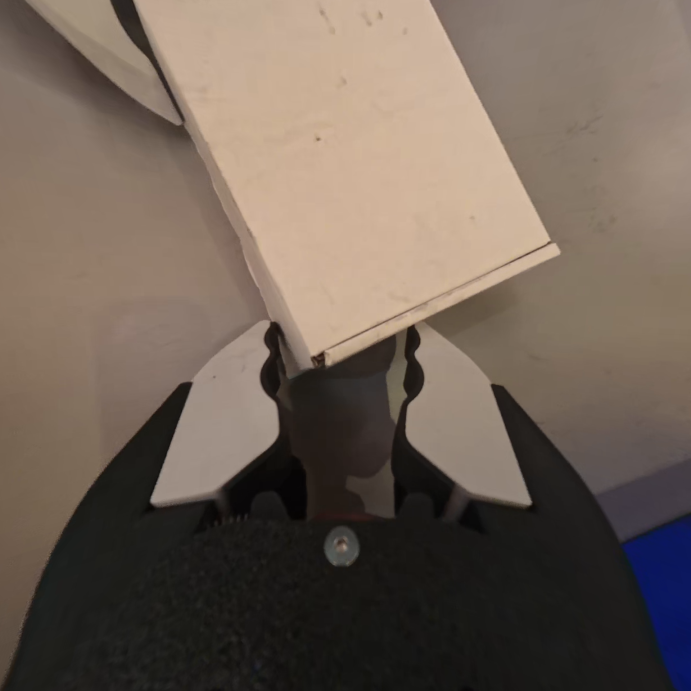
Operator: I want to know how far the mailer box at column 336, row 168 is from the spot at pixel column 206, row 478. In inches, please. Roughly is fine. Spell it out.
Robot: four inches
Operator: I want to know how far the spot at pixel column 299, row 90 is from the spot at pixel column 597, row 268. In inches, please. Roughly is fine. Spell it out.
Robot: eight inches
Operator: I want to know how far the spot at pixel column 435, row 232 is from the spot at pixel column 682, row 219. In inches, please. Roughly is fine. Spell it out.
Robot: eight inches
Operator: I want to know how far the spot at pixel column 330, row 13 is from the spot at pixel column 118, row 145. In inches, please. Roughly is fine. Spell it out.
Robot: five inches
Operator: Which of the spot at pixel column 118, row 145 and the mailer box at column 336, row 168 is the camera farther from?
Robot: the spot at pixel column 118, row 145
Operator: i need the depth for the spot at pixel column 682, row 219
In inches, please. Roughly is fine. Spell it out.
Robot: seven inches
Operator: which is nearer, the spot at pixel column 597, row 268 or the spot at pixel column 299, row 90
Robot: the spot at pixel column 299, row 90
